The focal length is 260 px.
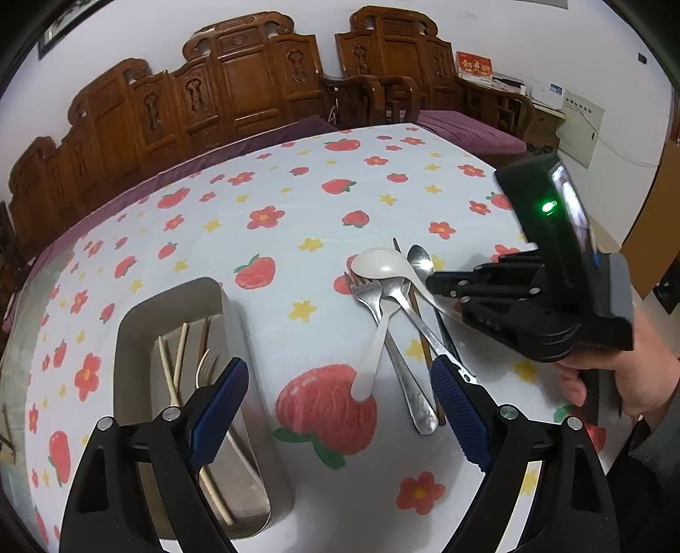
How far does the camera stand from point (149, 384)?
0.654ft

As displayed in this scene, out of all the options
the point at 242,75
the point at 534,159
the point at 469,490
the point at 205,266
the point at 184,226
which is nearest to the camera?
the point at 534,159

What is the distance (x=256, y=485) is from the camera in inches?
5.84

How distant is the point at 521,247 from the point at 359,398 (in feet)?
0.915

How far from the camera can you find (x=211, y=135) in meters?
0.932

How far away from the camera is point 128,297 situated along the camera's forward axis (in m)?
0.281

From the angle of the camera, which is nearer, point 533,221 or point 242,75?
point 533,221

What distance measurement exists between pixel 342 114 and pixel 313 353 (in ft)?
3.188

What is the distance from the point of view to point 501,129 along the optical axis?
0.948 metres

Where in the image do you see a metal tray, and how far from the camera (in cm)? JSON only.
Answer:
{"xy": [140, 314], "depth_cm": 20.2}

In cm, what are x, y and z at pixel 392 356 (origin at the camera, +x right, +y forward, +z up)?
(4.4, 21.0, -5.6)

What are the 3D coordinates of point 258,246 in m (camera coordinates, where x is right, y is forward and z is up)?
(-0.102, 0.314, 0.054)

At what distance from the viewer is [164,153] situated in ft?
2.921

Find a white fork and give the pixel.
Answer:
[206, 365]

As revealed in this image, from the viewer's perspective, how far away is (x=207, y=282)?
212 millimetres

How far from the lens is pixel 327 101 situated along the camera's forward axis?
37.83 inches

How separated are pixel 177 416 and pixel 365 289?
7.62 inches

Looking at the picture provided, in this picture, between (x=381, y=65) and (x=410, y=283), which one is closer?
(x=410, y=283)
